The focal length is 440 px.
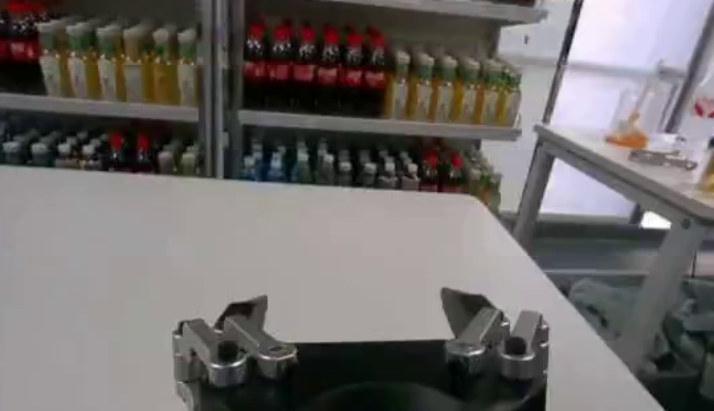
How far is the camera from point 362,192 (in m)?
0.638

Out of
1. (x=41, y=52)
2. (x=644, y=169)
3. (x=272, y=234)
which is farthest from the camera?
(x=41, y=52)

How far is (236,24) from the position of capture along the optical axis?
1.193 m

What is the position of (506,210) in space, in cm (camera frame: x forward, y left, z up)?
(207.9, -70.4, -2.3)

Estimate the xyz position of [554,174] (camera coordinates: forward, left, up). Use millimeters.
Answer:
(2183, -974, 153)

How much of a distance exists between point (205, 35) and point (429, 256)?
91.3 cm

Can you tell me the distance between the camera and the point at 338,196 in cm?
62.1

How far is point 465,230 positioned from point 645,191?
0.530 meters

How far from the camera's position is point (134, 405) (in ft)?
0.901

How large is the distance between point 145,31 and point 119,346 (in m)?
1.175

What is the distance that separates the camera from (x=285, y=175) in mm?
1384

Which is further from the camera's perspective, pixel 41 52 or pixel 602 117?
pixel 602 117

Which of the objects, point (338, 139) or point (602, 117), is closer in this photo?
point (338, 139)

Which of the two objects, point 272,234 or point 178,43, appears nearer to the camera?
point 272,234

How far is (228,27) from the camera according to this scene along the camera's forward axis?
3.783 ft

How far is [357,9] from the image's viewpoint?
148.1 cm

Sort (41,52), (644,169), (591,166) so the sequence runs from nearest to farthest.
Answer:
(644,169), (591,166), (41,52)

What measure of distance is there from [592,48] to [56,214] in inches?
83.76

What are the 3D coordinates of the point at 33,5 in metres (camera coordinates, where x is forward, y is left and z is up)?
(1.193, 0.898, 0.553)

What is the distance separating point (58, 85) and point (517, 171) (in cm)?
177.6

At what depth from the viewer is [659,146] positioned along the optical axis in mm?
1119

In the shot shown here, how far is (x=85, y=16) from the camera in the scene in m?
1.363

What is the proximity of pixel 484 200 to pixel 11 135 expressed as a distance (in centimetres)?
149.7
